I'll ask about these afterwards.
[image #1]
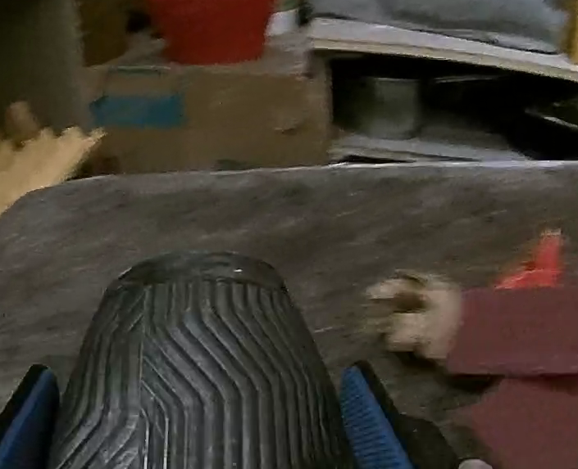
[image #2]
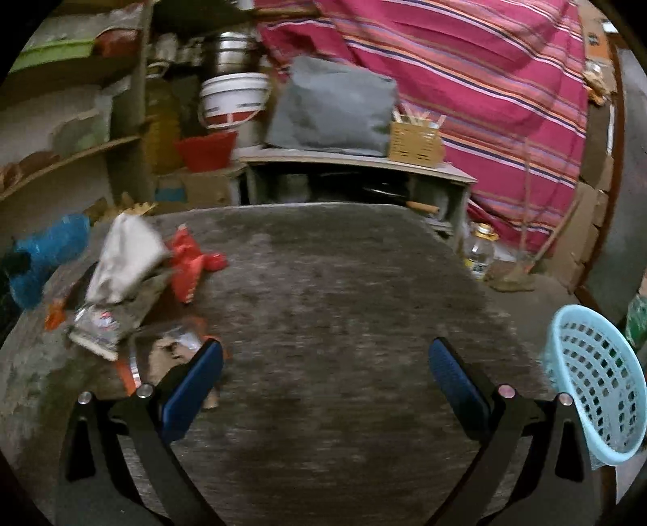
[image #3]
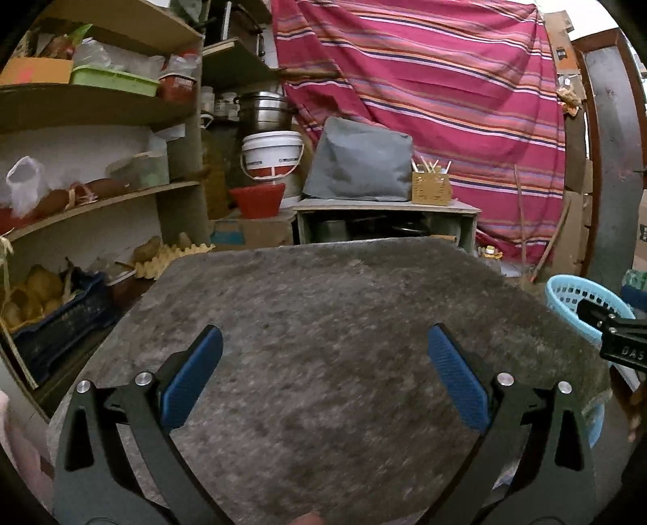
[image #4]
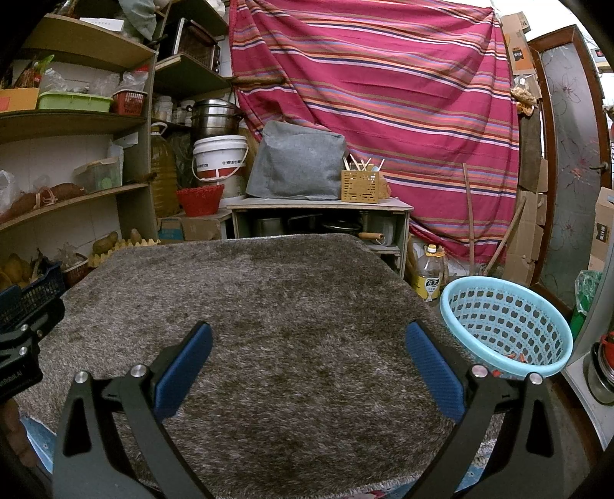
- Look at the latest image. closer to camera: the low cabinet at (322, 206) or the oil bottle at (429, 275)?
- It's the low cabinet.
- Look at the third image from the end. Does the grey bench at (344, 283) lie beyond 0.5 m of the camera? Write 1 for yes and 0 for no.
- 0
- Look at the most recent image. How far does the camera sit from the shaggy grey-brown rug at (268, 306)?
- Close to 0.33 m.
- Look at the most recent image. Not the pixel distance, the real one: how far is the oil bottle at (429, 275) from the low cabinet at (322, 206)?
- Somewhere around 0.70 m.
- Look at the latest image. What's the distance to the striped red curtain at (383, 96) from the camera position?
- Looks like 1.07 m.
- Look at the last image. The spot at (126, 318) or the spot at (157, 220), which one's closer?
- That's the spot at (126, 318).
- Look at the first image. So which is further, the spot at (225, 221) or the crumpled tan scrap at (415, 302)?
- The spot at (225, 221) is further away.
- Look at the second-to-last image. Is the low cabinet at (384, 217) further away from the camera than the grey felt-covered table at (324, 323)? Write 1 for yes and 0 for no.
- 1
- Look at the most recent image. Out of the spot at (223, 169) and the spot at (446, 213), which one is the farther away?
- The spot at (446, 213) is further away.
